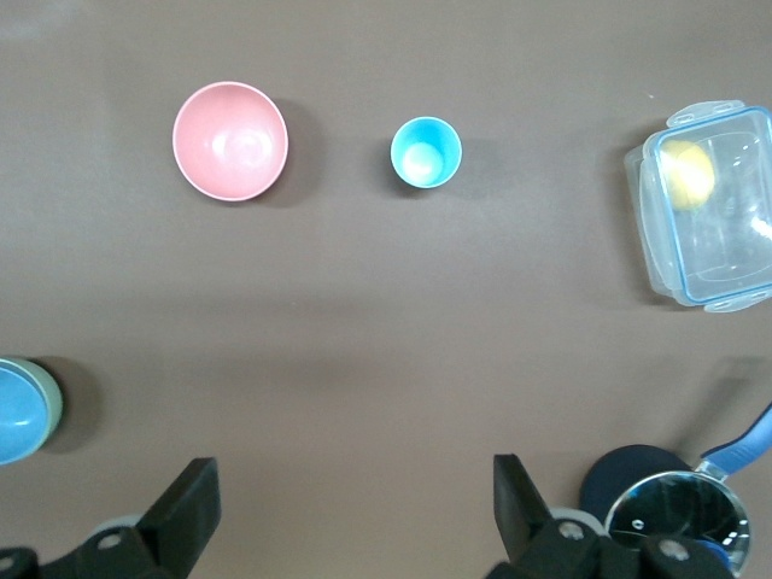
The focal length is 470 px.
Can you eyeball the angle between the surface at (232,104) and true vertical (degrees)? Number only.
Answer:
52
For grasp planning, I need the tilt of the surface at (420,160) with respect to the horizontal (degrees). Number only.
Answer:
2
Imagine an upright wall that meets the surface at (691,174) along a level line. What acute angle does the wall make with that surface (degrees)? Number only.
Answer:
84
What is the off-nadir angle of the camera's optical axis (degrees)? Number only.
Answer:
6
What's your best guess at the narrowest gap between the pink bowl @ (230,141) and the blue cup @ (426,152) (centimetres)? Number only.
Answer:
12.3
